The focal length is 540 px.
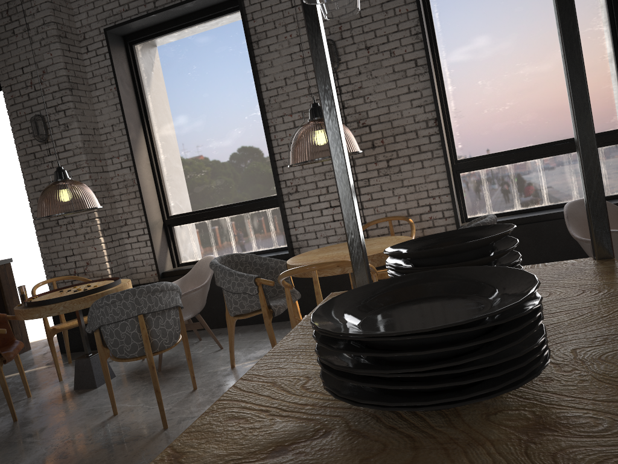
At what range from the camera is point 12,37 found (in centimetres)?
569

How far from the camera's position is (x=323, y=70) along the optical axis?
54.0 inches

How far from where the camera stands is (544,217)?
181 inches

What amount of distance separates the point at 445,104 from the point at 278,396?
181 inches

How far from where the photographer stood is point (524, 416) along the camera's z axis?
0.60 meters

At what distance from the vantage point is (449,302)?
0.76 meters

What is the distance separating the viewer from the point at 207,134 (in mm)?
5837

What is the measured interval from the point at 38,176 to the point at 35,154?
0.23m

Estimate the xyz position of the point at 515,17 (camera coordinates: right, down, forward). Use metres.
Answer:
(1.83, -1.80, 4.74)

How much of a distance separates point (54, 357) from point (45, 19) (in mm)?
3416

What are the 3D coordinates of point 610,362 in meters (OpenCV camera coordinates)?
(0.39, 0.18, 0.69)

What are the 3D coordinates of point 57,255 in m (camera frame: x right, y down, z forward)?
(-2.76, 0.38, 5.88)

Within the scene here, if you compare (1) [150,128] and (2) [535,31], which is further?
(1) [150,128]

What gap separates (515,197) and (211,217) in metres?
3.14

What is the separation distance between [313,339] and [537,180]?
172 inches

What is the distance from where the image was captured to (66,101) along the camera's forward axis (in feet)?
18.3

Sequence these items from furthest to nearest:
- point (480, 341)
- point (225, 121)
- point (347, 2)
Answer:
point (225, 121), point (347, 2), point (480, 341)

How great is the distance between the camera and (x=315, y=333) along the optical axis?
733 millimetres

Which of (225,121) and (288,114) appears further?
(225,121)

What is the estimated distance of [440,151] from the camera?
15.8 ft

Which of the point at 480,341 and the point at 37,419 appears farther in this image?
the point at 37,419

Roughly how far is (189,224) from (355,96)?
2.39m

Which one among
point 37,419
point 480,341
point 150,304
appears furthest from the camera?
point 37,419
